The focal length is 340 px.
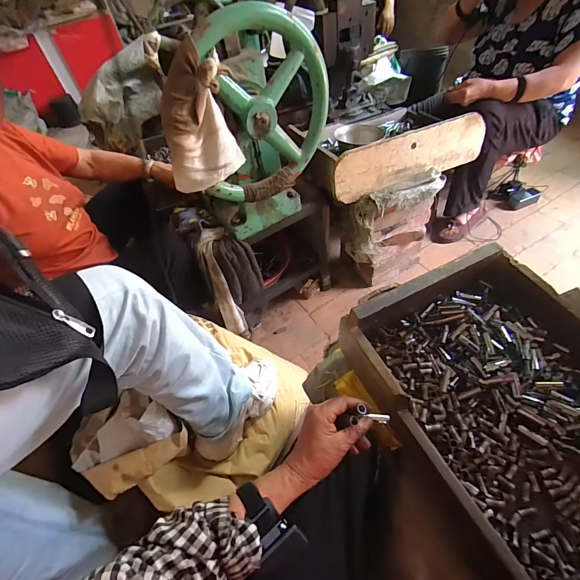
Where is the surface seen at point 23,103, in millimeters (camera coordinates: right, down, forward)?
(-1707, -1197, 2153)

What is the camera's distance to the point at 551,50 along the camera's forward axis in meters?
1.039

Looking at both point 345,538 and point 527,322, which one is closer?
point 345,538

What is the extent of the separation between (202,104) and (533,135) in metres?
1.182

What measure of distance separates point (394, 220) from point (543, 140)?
0.680m

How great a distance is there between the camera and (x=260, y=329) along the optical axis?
1172mm

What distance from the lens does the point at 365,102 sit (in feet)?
4.194

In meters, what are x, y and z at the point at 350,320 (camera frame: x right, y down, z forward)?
(0.098, 0.050, 0.545)

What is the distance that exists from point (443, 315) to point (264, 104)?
51.5 centimetres

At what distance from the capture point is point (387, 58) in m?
1.532

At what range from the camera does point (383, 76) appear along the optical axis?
1.433m

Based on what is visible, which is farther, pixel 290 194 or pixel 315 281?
pixel 315 281

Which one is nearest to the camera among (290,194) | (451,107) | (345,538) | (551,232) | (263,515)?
(263,515)

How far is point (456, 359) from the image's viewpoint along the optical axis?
54.2cm

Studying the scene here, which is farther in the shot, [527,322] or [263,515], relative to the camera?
[527,322]

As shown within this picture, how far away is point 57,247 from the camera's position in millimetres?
780

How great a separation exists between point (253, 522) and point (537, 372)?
46.3 centimetres

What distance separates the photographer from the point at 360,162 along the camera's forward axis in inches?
35.30

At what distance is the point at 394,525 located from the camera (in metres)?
0.475

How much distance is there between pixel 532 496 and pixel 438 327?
0.260 meters

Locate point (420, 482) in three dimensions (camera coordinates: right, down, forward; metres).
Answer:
(0.183, 0.270, 0.471)

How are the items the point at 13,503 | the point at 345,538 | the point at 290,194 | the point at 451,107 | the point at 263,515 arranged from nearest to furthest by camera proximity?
the point at 263,515, the point at 345,538, the point at 13,503, the point at 290,194, the point at 451,107

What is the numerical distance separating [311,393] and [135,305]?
350 mm
